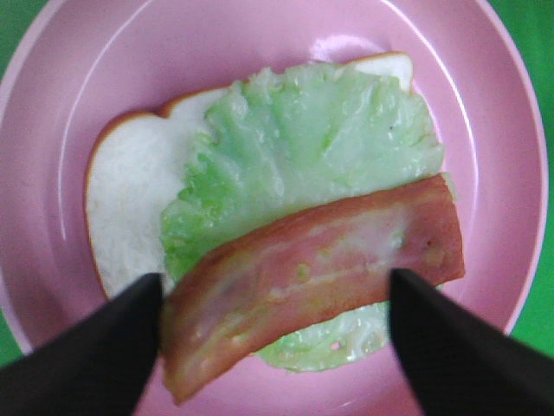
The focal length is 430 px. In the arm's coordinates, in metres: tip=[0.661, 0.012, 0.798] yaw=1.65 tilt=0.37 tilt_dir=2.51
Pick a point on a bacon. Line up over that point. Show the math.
Bacon: pixel (320, 263)
Going straight down, the gripper lands at: (248, 266)
Error right in the image ≈ 0.022 m
Error up in the image ≈ 0.004 m
Image right, in the arm's axes = (cos(yaw), sin(yaw)) = (cos(1.65), sin(1.65)) = (-0.079, 0.997)
Image up, in the arm's axes = (-sin(yaw), cos(yaw)) = (-0.997, -0.079)
Move = error right · image right + error up · image up = 0.022 · (-0.079, 0.997) + 0.004 · (-0.997, -0.079) = (-0.006, 0.022) m
New position = tip + move = (0.661, 0.012) + (-0.006, 0.022) = (0.655, 0.034) m
Distance to move = √((-0.006)² + 0.022²) = 0.023 m
Already lined up (within 0.02 m)? 0.023 ≥ 0.02, so no
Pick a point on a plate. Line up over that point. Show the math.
Plate: pixel (93, 61)
Going straight down, the gripper lands at: (248, 266)
Error right in the image ≈ -0.052 m
Error up in the image ≈ 0.072 m
Image right, in the arm's axes = (cos(yaw), sin(yaw)) = (cos(1.65), sin(1.65)) = (-0.079, 0.997)
Image up, in the arm's axes = (-sin(yaw), cos(yaw)) = (-0.997, -0.079)
Move = error right · image right + error up · image up = -0.052 · (-0.079, 0.997) + 0.072 · (-0.997, -0.079) = (-0.068, -0.058) m
New position = tip + move = (0.661, 0.012) + (-0.068, -0.058) = (0.593, -0.046) m
Distance to move = √((-0.068)² + (-0.058)²) = 0.089 m
Already lined up (within 0.02 m)? 0.089 ≥ 0.02, so no
